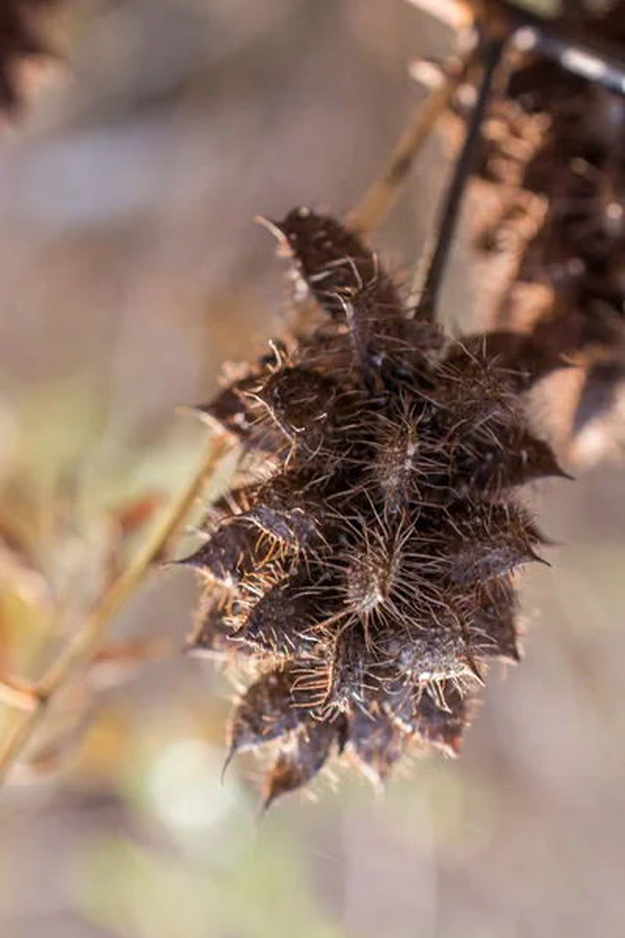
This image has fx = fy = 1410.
* **the spiky seed pod seen at 369,524 - width (centimeters):** 2.3
